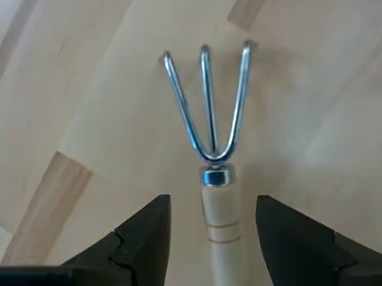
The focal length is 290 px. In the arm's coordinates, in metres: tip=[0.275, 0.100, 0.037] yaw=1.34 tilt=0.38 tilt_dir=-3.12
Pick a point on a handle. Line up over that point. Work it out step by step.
Handle: pixel (219, 235)
Spot straight below the gripper: (215, 203)
Error right in the image ≈ 0.002 m
Error up in the image ≈ -0.014 m
Image right, in the arm's axes = (cos(yaw), sin(yaw)) = (cos(1.34), sin(1.34)) = (0.229, 0.973)
Image up, in the arm's axes = (-sin(yaw), cos(yaw)) = (-0.973, 0.229)
Move = error right × image right + error up × image up = 0.002 × (0.229, 0.973) + (-0.014) × (-0.973, 0.229) = (0.014, -0.001) m
New position = tip + move = (0.275, 0.100) + (0.014, -0.001) = (0.289, 0.099) m
Distance to move = √(0.014² + (-0.001)²) = 0.014 m
Lined up already (within 0.02 m)? 0.014 < 0.02, so yes
